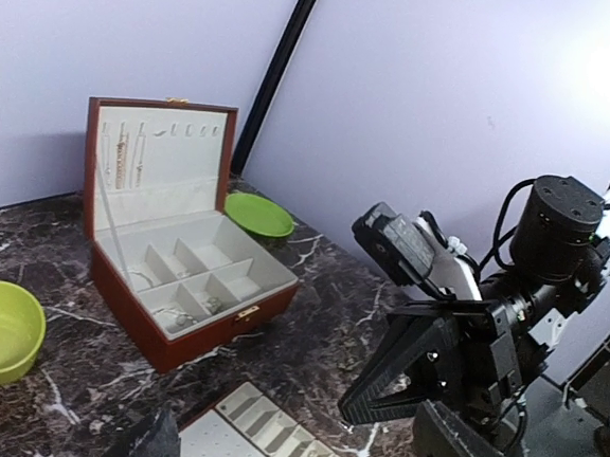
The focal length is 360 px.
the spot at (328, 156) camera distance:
851 millimetres
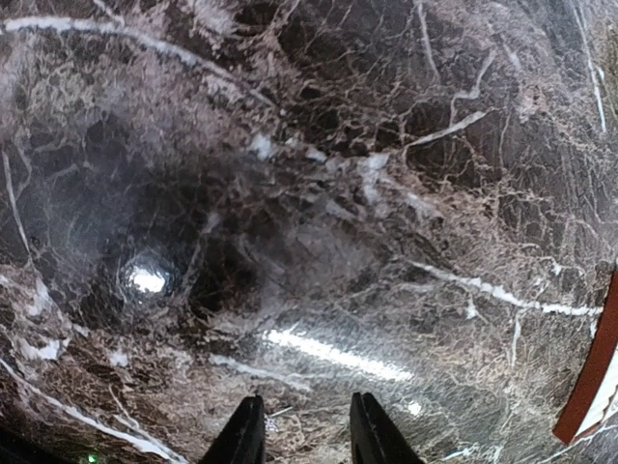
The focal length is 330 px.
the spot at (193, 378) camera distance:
126 millimetres
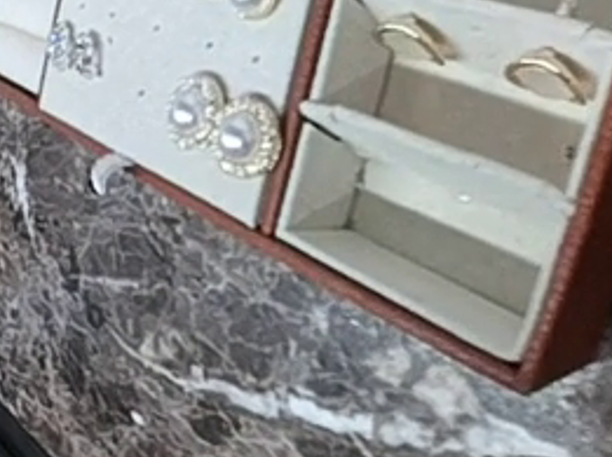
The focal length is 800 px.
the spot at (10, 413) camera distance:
276 millimetres
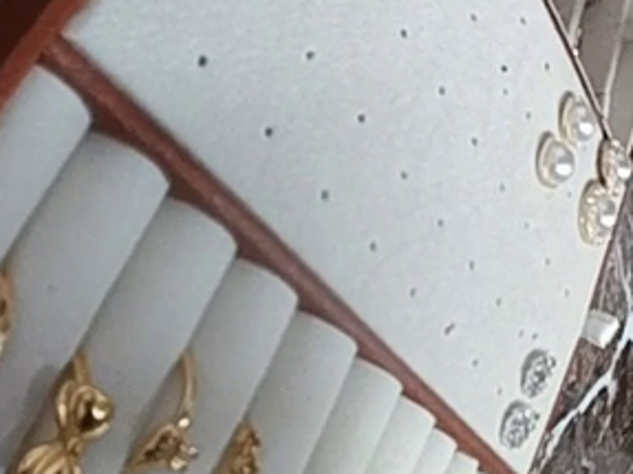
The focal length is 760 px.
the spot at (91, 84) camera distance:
81 millimetres
